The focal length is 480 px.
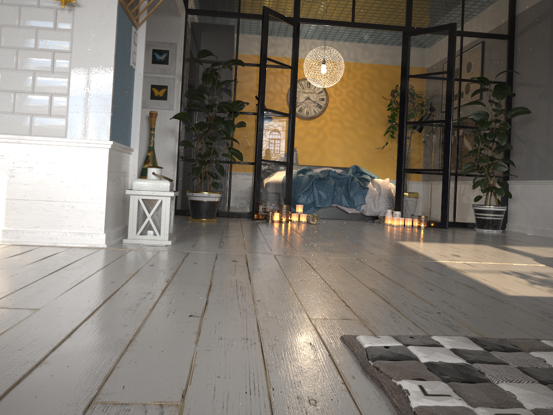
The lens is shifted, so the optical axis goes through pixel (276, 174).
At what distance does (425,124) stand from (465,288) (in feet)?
12.4

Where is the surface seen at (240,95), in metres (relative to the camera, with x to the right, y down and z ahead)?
(-0.42, -0.92, 5.55)

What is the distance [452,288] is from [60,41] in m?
2.38

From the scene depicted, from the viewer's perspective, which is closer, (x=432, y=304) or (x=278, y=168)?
(x=432, y=304)

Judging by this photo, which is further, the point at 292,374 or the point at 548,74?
the point at 548,74

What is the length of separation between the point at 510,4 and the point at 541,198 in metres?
2.44

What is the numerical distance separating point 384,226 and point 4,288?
4263 millimetres

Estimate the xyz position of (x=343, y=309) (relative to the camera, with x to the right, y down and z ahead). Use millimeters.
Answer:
(219, 440, 1557)

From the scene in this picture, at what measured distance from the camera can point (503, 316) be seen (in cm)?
158

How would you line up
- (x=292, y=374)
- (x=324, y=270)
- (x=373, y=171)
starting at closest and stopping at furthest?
(x=292, y=374)
(x=324, y=270)
(x=373, y=171)

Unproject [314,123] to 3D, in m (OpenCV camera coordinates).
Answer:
(0.66, -0.89, 8.32)

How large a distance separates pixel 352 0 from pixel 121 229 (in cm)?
405

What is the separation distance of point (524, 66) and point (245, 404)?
5.86 meters

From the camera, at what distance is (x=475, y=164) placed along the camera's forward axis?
5.79 metres

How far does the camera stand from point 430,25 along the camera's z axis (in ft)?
18.9

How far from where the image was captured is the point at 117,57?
9.13ft

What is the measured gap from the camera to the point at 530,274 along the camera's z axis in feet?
8.14

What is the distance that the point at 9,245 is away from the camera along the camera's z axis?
2.56 metres

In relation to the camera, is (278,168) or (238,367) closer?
(238,367)

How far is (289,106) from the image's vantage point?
18.1 ft

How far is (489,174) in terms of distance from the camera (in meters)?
5.42

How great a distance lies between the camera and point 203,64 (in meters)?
5.52

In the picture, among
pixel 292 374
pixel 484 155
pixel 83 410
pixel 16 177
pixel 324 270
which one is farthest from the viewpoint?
pixel 484 155
